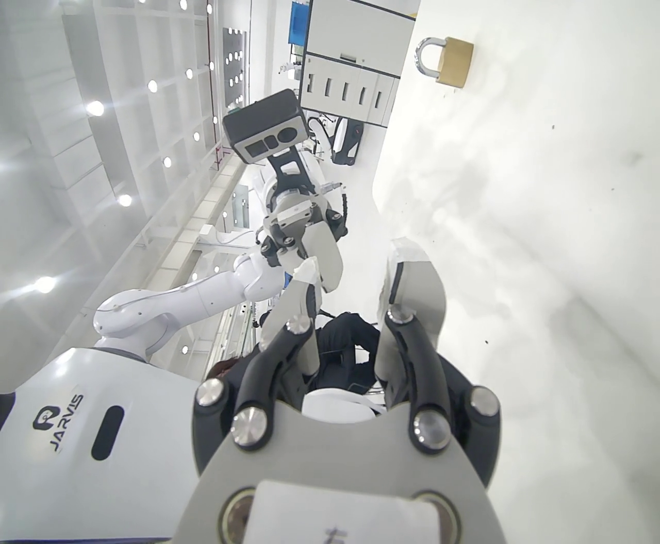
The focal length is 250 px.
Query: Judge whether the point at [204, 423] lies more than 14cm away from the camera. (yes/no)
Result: No
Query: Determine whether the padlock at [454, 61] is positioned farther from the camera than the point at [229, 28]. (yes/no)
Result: No
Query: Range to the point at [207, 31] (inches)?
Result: Approximately 192in
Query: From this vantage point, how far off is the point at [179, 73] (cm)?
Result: Approximately 450cm
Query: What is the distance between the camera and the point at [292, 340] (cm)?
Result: Approximately 8cm
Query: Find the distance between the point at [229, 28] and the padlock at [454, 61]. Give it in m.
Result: Approximately 7.11m
